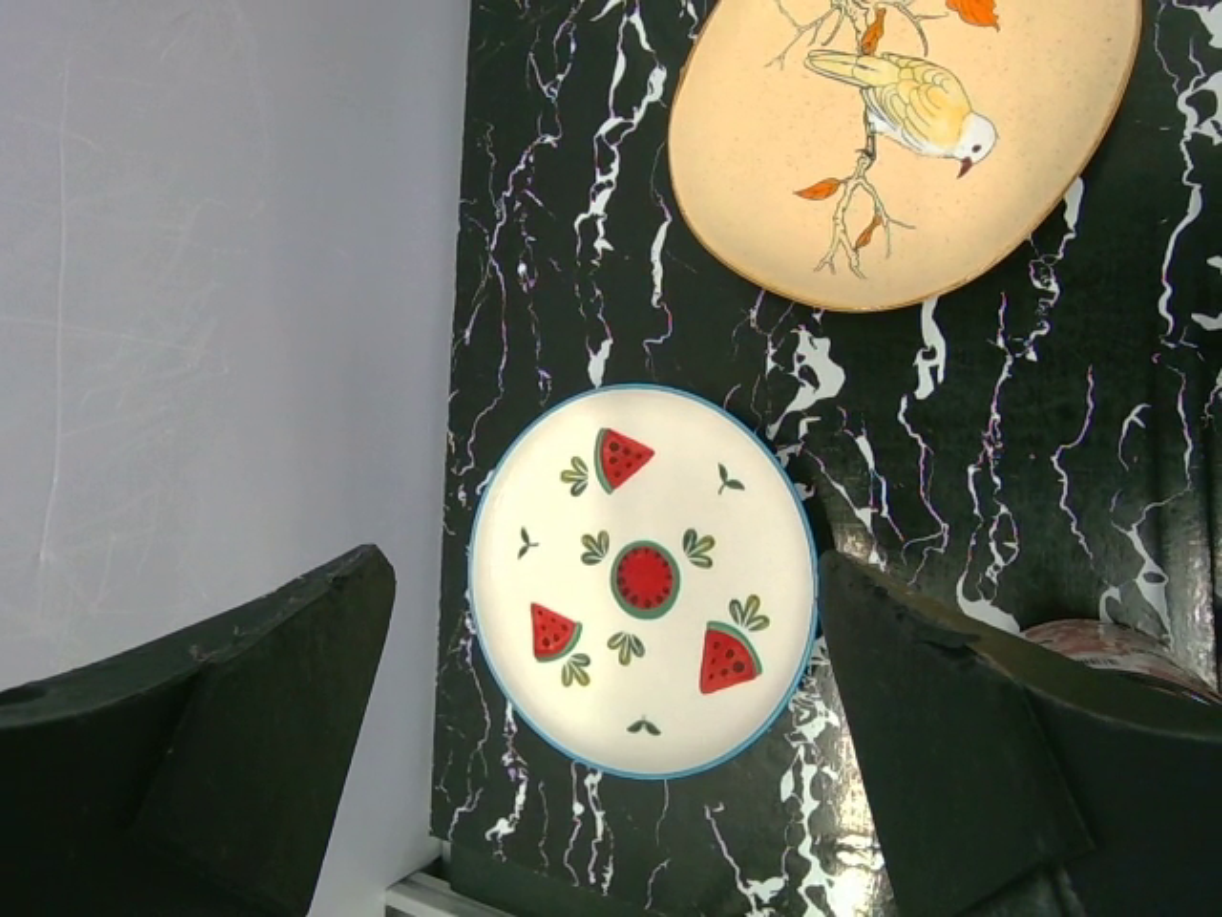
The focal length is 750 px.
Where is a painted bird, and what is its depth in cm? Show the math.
Location: (919, 106)
Edges: (882, 135), (922, 59)
Span in pixels = √((922 − 882)² + (135 − 59)²) = 86 px
Actual span ≈ 3.8 cm
Depth = focal length × actual span ÷ span in pixels = 750 × 3.8 ÷ 86 = 33.1 cm
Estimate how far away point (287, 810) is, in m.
0.103
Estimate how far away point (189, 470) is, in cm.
36.3
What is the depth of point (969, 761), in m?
0.088
